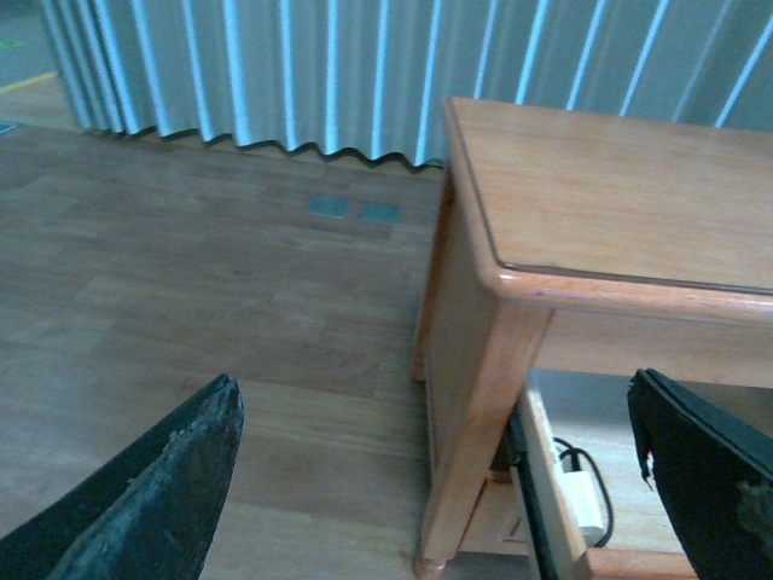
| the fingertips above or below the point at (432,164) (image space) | below |
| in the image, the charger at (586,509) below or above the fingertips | below |
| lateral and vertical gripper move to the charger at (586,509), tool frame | 14 cm to the right and 25 cm down |
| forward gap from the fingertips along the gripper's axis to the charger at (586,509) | 15 cm |
